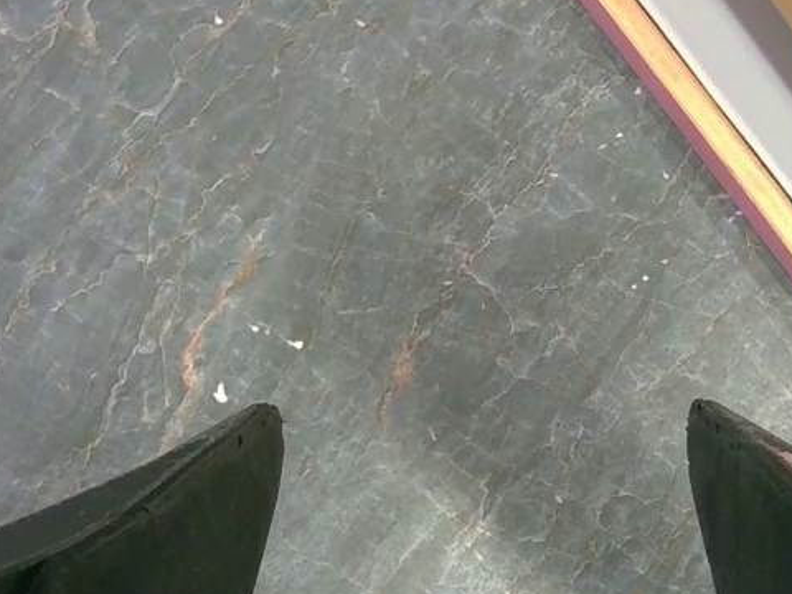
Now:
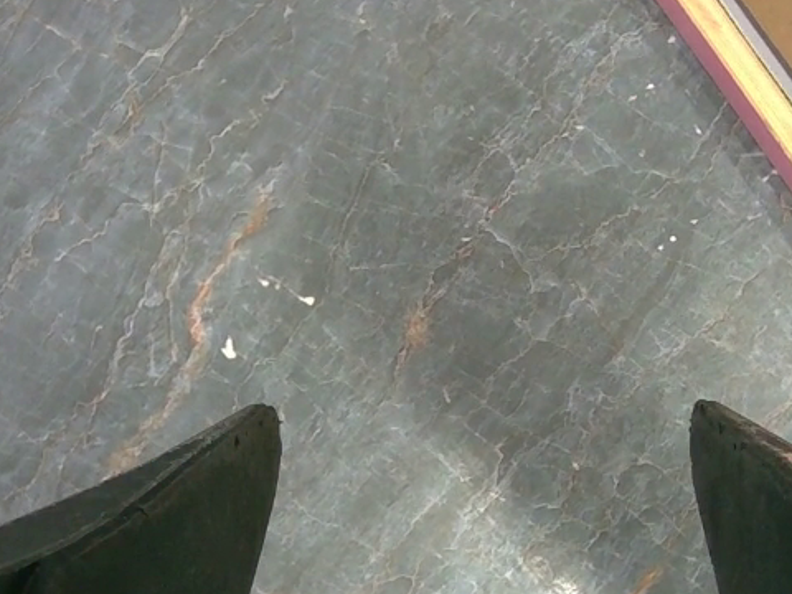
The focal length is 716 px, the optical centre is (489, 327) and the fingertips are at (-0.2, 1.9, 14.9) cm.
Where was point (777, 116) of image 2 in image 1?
[739, 160]
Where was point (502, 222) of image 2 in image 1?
[482, 265]
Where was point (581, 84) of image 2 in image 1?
[554, 135]
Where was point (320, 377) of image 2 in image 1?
[310, 418]
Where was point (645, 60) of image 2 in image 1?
[614, 111]
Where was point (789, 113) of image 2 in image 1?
[749, 157]
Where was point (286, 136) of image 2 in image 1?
[274, 188]
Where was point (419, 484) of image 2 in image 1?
[407, 521]
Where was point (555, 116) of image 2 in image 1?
[530, 164]
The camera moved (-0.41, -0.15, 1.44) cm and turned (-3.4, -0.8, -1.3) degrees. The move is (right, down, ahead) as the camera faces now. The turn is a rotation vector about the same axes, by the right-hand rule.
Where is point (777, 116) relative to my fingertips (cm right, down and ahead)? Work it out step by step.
Match in image 1: (739, 160)
Lens distortion: small, but the shift is too small to rely on once the turn is undone
Estimated depth ≈ 33.8 cm
Right of the camera = (x - centre x) * depth / focal length = (777 - 489) * 33.8 / 716 = 13.6 cm
Down from the camera = (y - centre y) * depth / focal length = (116 - 327) * 33.8 / 716 = -10.0 cm
Offset = (right, down, depth) - fingertips = (13.6, -10.0, 33.8) - (-0.2, 1.9, 14.9) = (13.8, -11.9, 18.9) cm
Between the fingers? no
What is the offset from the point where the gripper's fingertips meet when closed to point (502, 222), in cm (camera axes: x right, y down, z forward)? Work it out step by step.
Match in image 1: (482, 265)
Lens distortion: small
Without the rotation = (482, 265) rotated by (3.4, 0.8, 1.3) degrees = (494, 222)
Disparity in x = 494 - 502 = -8 px, too small to triangulate
Estimated depth ≈ 35.8 cm
Right of the camera = (x - centre x) * depth / focal length = (502 - 489) * 35.8 / 716 = 0.7 cm
Down from the camera = (y - centre y) * depth / focal length = (222 - 327) * 35.8 / 716 = -5.2 cm
Offset = (right, down, depth) - fingertips = (0.7, -5.2, 35.8) - (-0.2, 1.9, 14.9) = (0.9, -7.1, 20.9) cm
Between the fingers? no
